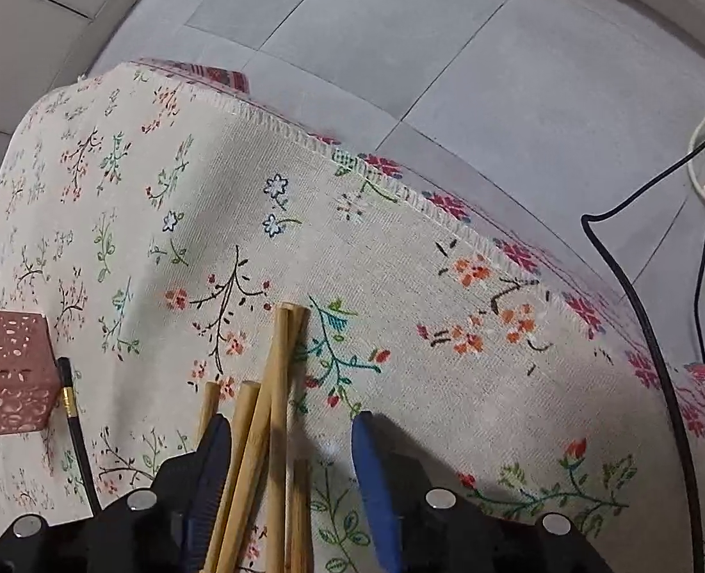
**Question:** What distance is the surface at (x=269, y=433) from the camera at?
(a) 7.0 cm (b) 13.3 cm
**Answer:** (b) 13.3 cm

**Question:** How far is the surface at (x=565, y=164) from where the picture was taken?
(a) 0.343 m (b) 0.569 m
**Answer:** (a) 0.343 m

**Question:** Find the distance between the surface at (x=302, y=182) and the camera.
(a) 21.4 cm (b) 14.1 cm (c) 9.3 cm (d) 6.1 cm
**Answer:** (b) 14.1 cm

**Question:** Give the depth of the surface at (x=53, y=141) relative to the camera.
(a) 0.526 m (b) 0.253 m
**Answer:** (b) 0.253 m

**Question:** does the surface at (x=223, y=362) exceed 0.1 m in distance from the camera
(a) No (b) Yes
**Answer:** (b) Yes

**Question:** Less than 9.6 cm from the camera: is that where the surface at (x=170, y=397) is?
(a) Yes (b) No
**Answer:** (b) No

